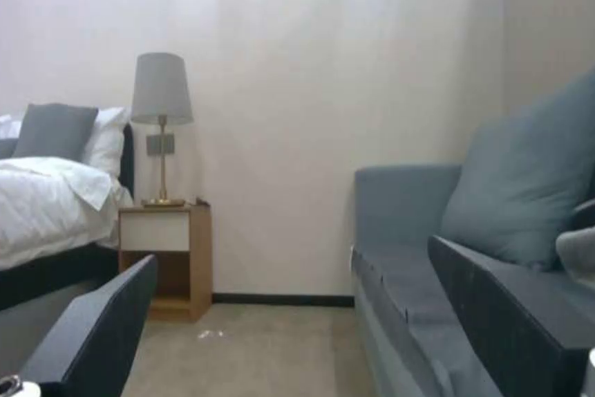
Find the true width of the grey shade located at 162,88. Roughly 0.26 meters
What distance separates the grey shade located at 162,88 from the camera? Roughly 1.68 meters
